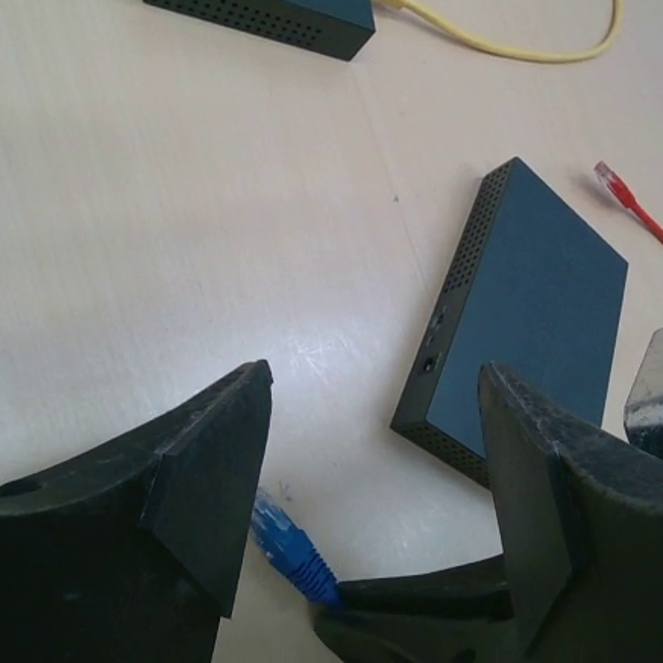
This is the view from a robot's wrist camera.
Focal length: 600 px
Sweeping a ruler's edge bottom-to-top across the picture, which object does it meet first, the plug or the switch?
a. the switch
b. the plug
Answer: b
If motion from the plug's position to the switch's position continued one more equal step, would it end up to the right or left of the switch?
a. right
b. left
Answer: a
From the camera's view, does putting your hand on the left side of the switch and pushing move the switch toward the plug?
a. yes
b. no
Answer: b
